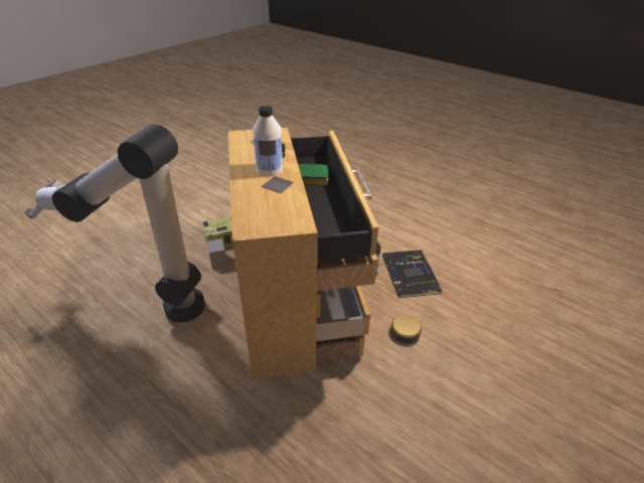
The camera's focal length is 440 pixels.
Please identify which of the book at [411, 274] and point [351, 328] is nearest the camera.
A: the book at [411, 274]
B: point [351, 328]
B
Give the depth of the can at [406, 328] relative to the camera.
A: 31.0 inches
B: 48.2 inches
B
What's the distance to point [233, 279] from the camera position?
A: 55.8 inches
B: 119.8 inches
A
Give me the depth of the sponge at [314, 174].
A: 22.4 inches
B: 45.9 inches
B
